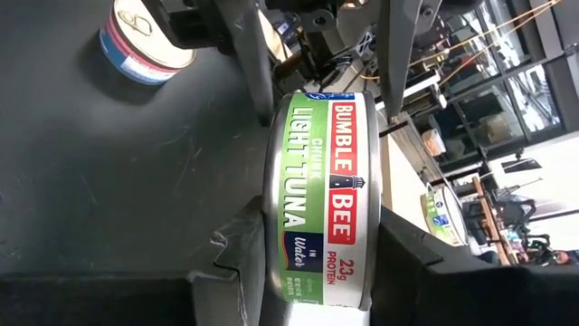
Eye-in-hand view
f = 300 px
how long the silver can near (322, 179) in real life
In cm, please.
6.8
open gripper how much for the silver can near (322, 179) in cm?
3.3
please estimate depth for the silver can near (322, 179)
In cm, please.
8.2
